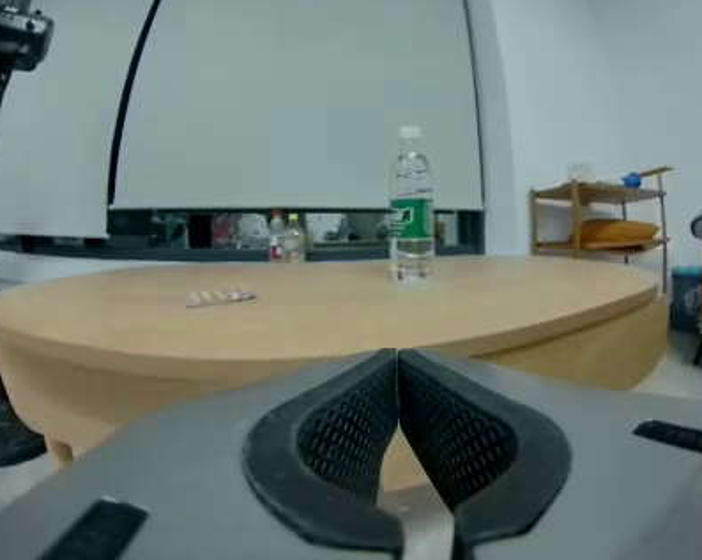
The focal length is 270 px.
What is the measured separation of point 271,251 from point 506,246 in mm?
991

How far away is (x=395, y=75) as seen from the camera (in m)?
0.99

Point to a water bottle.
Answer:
(411, 205)

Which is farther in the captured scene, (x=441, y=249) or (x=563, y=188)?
(x=441, y=249)

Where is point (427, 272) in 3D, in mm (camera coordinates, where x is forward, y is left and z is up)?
(361, -104, 8)

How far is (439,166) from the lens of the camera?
1.09 meters

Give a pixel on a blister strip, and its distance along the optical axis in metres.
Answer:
(220,297), 0.305 metres

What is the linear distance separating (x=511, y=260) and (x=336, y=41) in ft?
3.96

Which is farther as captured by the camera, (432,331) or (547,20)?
(547,20)

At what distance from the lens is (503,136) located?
0.94m

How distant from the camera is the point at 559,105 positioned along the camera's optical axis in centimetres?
87.6

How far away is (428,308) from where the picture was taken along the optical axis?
26.5cm

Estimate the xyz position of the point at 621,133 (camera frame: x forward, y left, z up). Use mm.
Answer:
(931, -1587, 787)

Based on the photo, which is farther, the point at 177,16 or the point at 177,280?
the point at 177,16

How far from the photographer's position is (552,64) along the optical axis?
2.728 ft

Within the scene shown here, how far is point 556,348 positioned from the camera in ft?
0.64

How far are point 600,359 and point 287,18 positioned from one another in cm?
157.5

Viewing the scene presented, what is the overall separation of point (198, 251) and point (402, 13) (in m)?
1.55

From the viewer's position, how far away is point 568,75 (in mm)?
846
